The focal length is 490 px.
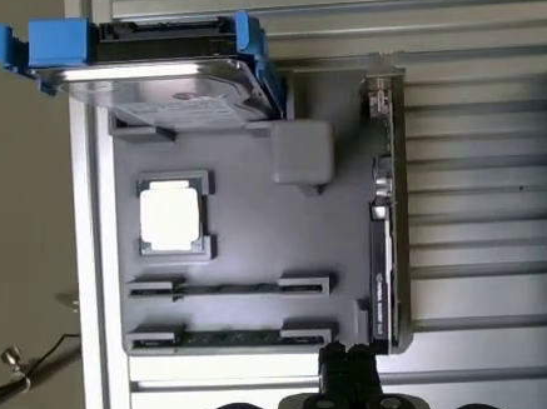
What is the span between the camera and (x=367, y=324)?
31.4 centimetres

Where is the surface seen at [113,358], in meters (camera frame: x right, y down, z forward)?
(-0.123, 0.119, 0.382)

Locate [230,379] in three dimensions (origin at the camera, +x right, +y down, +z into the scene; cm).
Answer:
(-3.2, 13.3, 37.1)

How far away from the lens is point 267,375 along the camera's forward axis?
1.201 ft

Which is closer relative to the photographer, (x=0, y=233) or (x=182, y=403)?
(x=182, y=403)

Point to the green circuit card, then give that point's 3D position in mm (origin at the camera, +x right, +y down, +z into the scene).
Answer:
(237, 337), at (-26, 96, 354)

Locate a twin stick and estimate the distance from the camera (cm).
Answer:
[228, 288], 35.9 cm

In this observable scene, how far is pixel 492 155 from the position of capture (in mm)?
351

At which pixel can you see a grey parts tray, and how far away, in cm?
(248,248), 36.2 cm

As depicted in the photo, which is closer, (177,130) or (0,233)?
(177,130)

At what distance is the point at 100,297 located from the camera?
38.8cm

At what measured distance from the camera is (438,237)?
0.356 metres

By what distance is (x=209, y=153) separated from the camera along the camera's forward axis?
369 millimetres

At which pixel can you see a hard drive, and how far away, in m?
[148, 61], 0.223 m

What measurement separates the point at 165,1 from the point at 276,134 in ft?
0.711

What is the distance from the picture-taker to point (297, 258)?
0.357 meters

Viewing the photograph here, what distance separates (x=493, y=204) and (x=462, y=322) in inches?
3.54

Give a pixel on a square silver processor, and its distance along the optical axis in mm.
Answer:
[174, 217], 357 mm

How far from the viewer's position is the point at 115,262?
1.252 ft

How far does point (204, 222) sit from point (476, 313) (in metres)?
0.211

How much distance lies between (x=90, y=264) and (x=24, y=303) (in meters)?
1.084
